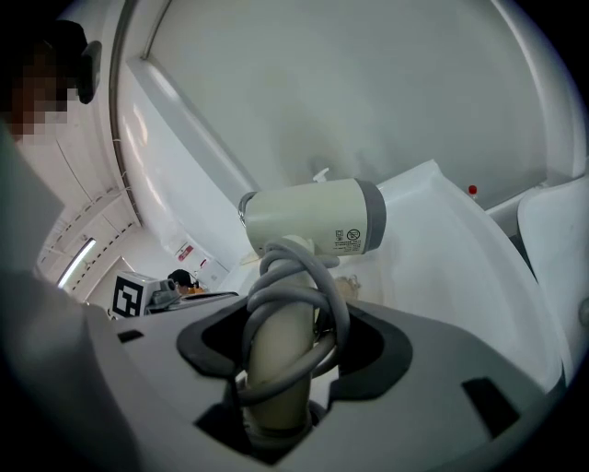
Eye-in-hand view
* **measured depth of pixel x=319, y=142 (cm):** 48.0
* **depth of pixel x=324, y=135 (cm):** 45.9
* **closer: pixel x=361, y=246 or pixel x=300, y=124:** pixel x=361, y=246
* **pixel x=286, y=183 distance from lens (cm):** 65.9
* **pixel x=360, y=195 observed depth (cm):** 11.0
